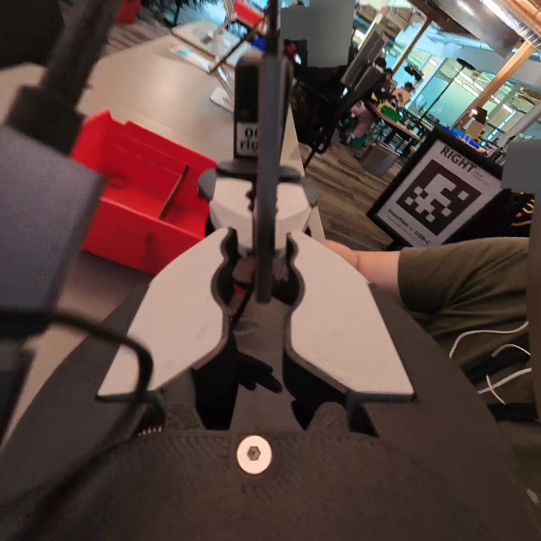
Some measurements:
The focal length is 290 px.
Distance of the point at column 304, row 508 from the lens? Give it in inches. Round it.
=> Approximately 2 in.
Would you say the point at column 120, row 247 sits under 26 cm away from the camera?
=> No.
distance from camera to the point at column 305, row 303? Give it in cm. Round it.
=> Approximately 9 cm.
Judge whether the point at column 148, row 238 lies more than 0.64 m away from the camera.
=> No.
